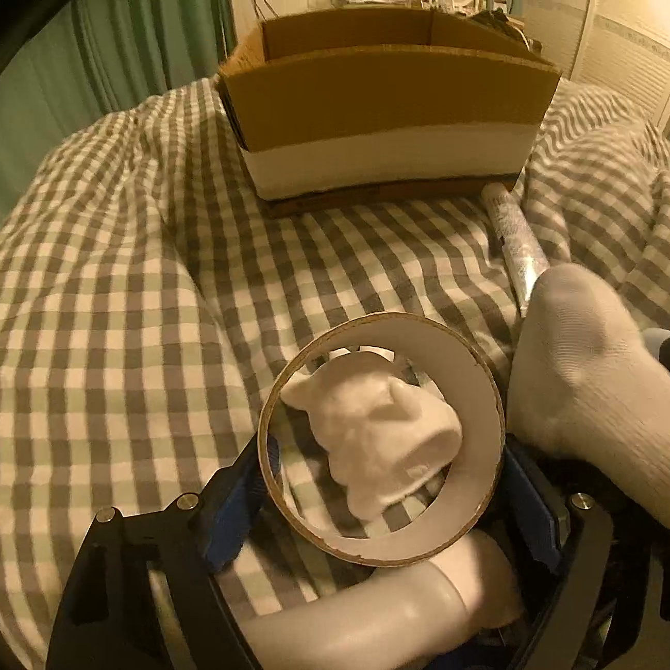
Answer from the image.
The white figurine at pixel (x=386, y=433) is the target; the vertical direction the white bottle at pixel (x=420, y=610) needs to travel in the image is up.
camera-frame move from the cardboard box at pixel (x=363, y=103) to the white figurine at pixel (x=386, y=433): 0.010 m to the right, 0.149 m down and 0.021 m back
the depth move for the white bottle at pixel (x=420, y=610) to reach the cardboard box at pixel (x=363, y=103), relative to the camera, is farther
